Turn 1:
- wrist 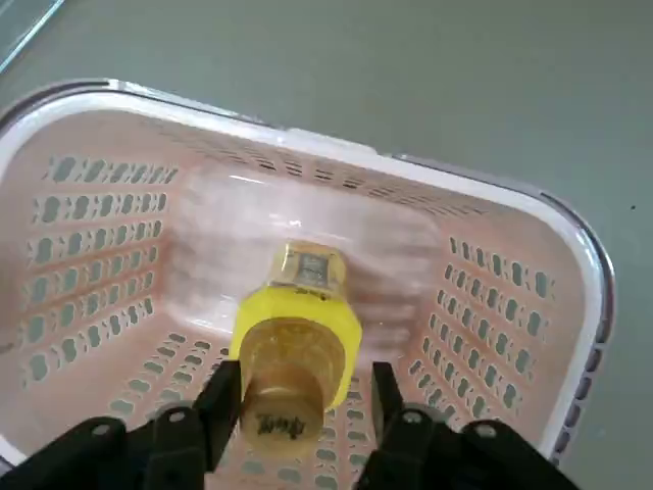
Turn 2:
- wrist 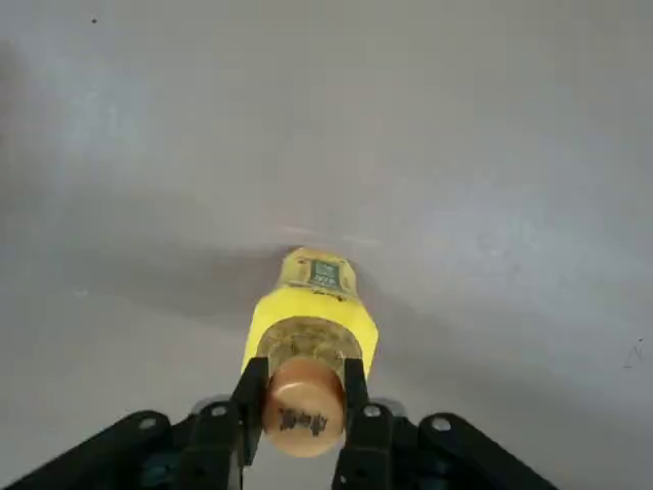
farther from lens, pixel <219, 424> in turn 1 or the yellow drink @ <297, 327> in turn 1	The yellow drink @ <297, 327> in turn 1
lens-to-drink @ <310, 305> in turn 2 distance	18 cm
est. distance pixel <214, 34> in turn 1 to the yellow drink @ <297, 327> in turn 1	27 cm
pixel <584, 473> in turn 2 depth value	38 cm
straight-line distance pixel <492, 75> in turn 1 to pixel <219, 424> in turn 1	34 cm
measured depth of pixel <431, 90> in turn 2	34 cm
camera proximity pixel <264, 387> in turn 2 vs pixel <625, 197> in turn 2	Pixel <264, 387> in turn 2
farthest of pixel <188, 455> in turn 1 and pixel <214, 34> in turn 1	Pixel <214, 34> in turn 1
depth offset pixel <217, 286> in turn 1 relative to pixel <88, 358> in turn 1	10 cm
